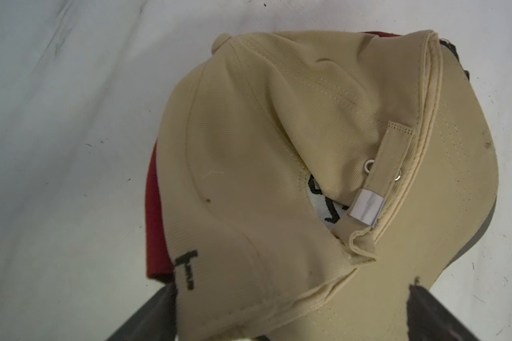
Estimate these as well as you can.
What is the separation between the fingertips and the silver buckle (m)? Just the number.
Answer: 0.094
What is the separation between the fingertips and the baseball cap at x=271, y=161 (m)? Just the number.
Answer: 0.082
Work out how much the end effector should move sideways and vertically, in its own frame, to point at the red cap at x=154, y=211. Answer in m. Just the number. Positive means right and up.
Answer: (-0.052, 0.024)
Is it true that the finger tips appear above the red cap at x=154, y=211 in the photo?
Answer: no
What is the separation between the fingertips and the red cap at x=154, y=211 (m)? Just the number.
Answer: 0.060
